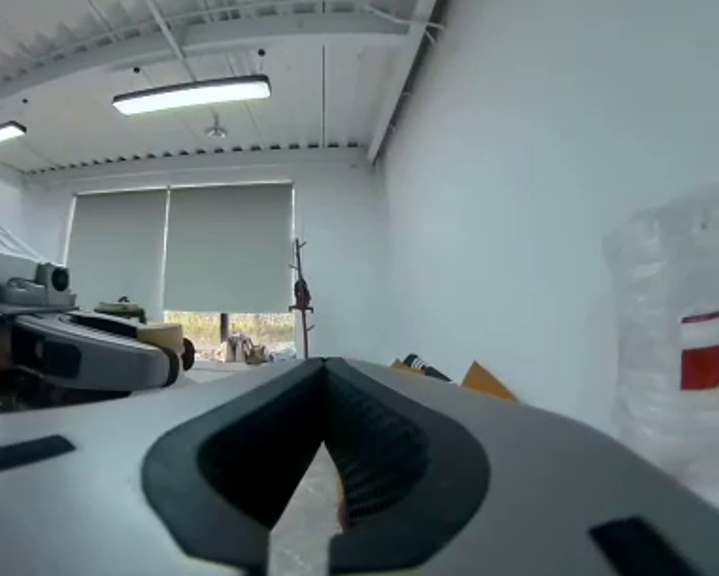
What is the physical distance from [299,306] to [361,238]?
1076mm

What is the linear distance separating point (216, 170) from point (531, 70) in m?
3.48

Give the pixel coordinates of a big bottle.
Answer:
(701,337)

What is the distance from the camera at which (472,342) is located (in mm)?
1481

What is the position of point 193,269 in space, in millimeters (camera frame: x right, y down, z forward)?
(-2076, -173, 3237)

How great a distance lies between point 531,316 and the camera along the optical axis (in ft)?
3.35

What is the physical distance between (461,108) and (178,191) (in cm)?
354.3

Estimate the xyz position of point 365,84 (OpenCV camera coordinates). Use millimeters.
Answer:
(81, -1706, 2013)

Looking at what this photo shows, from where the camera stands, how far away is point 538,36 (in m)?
0.66

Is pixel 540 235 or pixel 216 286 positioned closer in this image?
pixel 540 235

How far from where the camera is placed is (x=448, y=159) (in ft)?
5.10

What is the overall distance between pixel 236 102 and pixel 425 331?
2.57 meters

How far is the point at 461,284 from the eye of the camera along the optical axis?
1566mm

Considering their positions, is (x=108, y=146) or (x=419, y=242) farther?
(x=108, y=146)

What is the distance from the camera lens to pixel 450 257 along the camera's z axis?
5.531 ft

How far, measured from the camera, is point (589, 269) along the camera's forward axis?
0.73m

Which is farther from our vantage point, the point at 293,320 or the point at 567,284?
the point at 293,320

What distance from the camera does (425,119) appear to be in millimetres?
1778
